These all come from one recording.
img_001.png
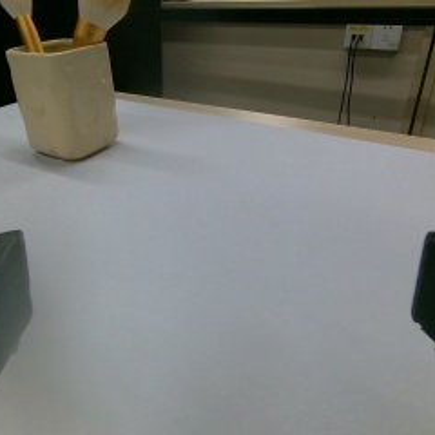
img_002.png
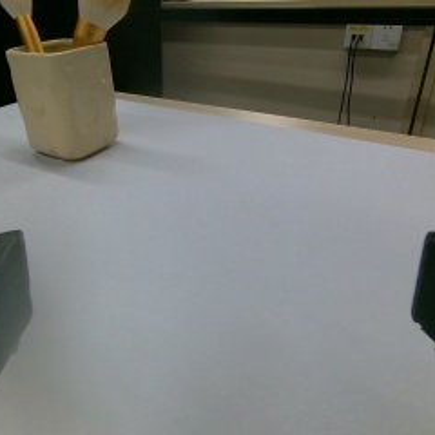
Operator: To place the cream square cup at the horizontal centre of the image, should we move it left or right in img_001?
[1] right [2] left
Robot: [1] right
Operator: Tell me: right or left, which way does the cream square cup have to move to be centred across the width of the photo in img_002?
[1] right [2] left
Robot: [1] right
